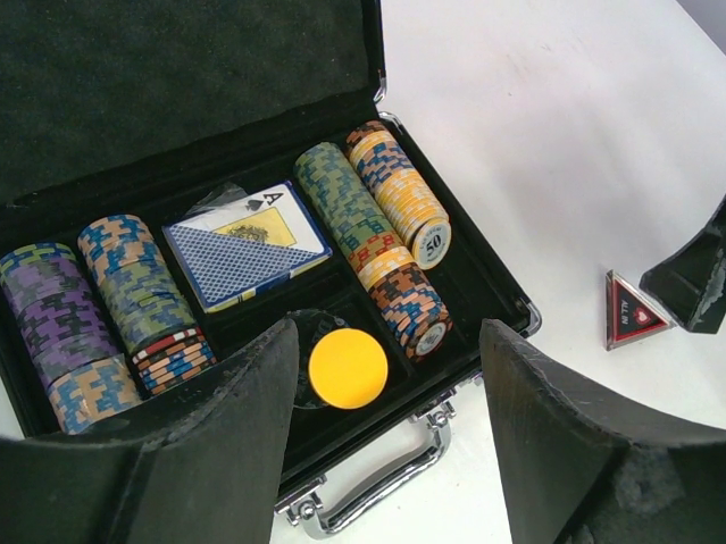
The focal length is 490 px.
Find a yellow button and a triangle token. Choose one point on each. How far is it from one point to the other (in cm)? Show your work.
Yellow button: pixel (347, 361), depth ~ 30.5 cm
Triangle token: pixel (637, 319), depth ~ 40.1 cm
Gap across the image ~ 23.1 cm
Depth gap = 40.1 - 30.5 = 9.6 cm
Straight-line distance = sqrt(gap across the image**2 + depth gap**2) = sqrt(23.1**2 + 9.6**2) = 25.0 cm
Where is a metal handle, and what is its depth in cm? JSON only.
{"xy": [323, 521], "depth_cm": 28.2}
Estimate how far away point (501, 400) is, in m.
0.118
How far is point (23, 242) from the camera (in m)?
0.282
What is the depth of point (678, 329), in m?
0.413
